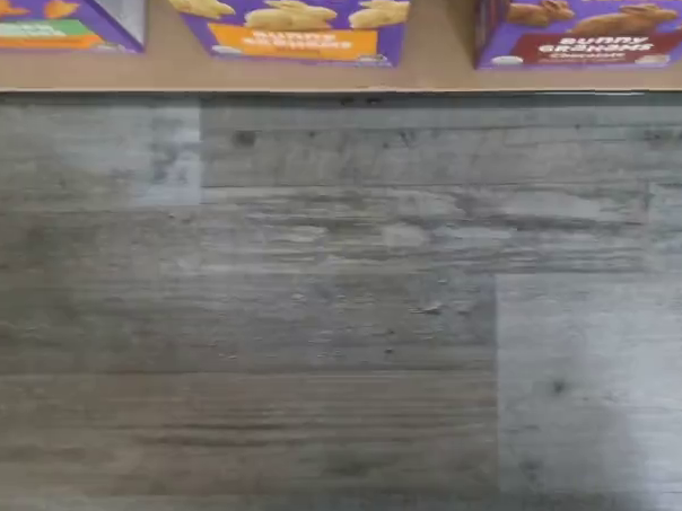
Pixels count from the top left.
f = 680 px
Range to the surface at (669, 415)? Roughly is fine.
22 in
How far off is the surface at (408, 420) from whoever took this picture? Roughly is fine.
22 in
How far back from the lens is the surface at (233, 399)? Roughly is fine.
23 in
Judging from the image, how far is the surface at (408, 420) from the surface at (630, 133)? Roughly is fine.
12 in
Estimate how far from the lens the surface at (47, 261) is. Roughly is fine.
23 in
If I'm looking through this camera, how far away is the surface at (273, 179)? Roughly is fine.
23 in
